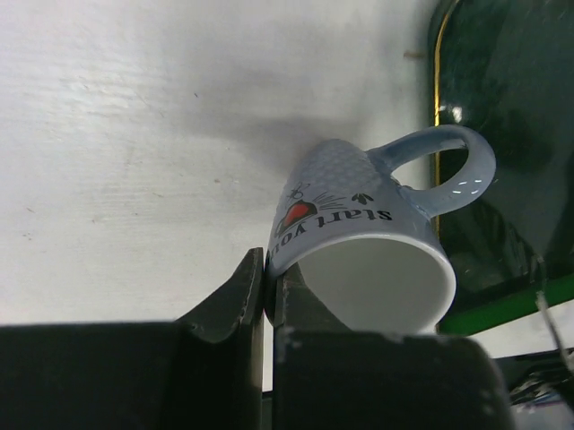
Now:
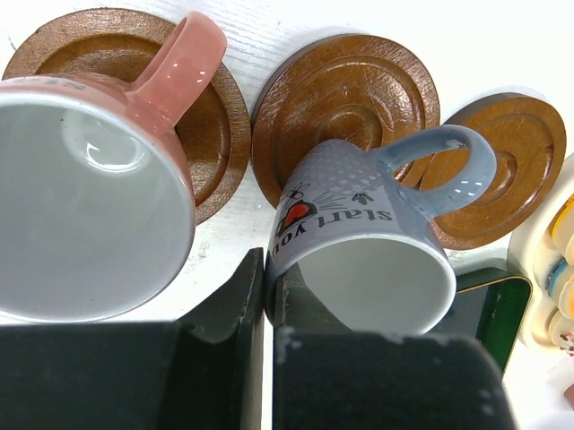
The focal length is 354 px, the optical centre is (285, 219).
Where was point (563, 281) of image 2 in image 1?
out of view
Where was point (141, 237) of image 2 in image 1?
out of view
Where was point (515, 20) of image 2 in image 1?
out of view
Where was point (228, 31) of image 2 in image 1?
out of view
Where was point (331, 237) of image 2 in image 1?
moved
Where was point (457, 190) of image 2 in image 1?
moved
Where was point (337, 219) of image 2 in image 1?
moved
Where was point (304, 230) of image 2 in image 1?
moved
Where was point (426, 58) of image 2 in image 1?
out of view
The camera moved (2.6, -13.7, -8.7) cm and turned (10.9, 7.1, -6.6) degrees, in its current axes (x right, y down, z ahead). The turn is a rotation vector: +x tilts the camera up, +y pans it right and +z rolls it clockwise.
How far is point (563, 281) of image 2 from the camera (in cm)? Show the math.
Same point in image 1: out of view, so can't triangulate
Depth ~ 29.2 cm
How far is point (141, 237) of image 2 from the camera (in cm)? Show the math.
Same point in image 1: out of view, so can't triangulate
Depth ~ 12.5 cm
